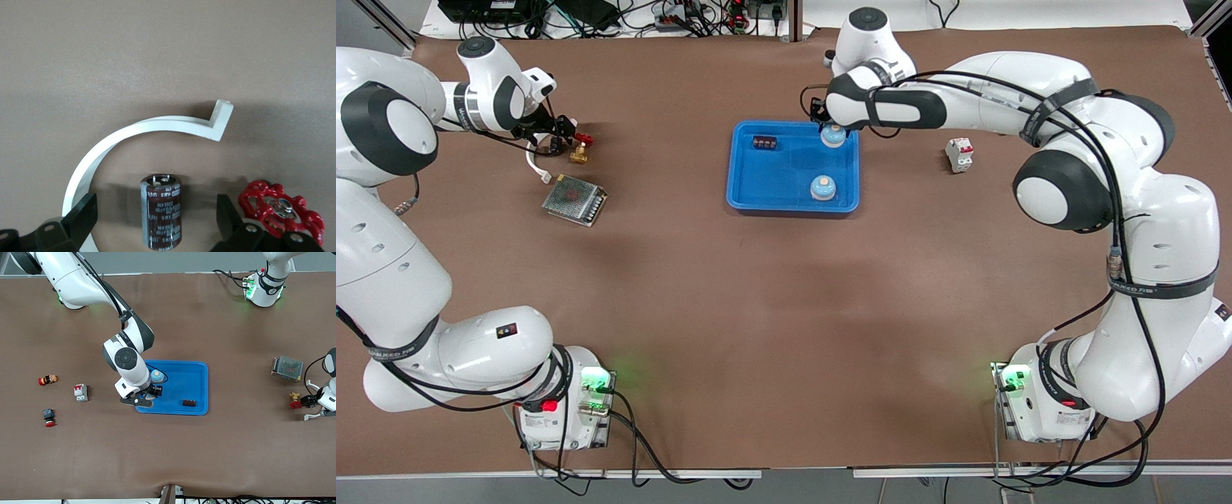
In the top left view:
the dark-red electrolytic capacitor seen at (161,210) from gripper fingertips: 2.8 cm
